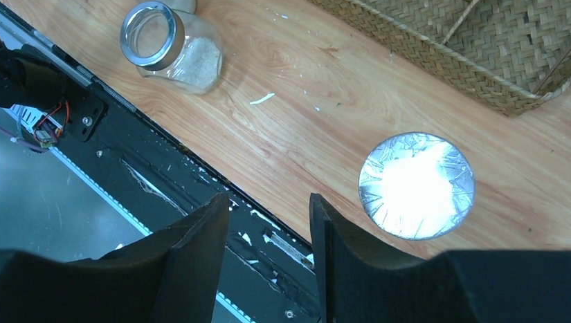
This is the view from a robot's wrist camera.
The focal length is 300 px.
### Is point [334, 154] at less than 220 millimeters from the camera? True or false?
False.

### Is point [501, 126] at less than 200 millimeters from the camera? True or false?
False.

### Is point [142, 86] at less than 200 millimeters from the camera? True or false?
False.

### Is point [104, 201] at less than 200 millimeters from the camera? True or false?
False.

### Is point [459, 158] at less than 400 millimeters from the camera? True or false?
True.

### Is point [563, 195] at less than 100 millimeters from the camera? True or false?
False.

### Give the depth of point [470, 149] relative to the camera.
~316 millimeters.

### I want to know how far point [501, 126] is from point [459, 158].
~179 millimeters.

